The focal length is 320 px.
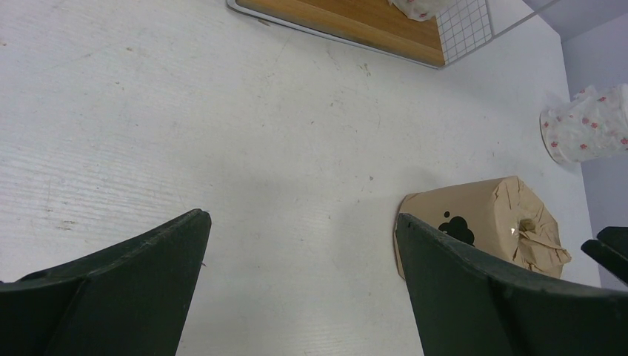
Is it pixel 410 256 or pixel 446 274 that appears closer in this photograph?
pixel 446 274

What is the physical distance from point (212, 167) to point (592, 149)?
626 millimetres

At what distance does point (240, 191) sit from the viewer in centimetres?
25.8

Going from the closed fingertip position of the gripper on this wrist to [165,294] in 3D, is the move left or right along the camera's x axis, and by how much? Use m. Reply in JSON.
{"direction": "left", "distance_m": 0.045}

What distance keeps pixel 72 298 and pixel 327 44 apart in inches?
13.01

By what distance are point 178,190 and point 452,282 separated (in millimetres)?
200

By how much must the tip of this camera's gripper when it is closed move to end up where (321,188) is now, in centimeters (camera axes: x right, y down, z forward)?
(1.4, -1.1, 15.2)

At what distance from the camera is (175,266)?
115mm

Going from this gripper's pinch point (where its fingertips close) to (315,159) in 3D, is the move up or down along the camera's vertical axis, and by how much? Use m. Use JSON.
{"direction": "up", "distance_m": 0.038}

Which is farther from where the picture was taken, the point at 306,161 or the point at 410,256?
the point at 306,161

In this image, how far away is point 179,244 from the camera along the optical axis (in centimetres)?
11.8

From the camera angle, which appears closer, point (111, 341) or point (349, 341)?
point (111, 341)

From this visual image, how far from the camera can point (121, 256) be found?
0.09 meters

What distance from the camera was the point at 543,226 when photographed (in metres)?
0.28

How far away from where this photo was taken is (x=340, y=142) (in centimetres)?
32.4

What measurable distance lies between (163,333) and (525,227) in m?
0.29

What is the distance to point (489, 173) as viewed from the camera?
1.517 ft

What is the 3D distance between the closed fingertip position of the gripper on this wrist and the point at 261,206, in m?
0.12

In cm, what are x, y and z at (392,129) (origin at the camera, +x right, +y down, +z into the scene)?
(9.2, -6.0, 36.9)

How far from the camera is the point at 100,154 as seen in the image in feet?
0.69

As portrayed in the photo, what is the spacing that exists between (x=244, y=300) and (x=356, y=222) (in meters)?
0.13

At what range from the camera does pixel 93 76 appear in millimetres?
218

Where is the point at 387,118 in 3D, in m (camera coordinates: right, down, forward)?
(0.087, -0.073, 0.369)

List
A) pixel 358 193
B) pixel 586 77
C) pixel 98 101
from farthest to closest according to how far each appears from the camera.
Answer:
pixel 586 77 > pixel 358 193 > pixel 98 101

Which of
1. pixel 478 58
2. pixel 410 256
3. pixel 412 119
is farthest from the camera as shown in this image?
pixel 478 58

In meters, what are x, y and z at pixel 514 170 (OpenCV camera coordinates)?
(0.320, -0.019, 0.503)

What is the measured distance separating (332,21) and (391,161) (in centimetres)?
16.1
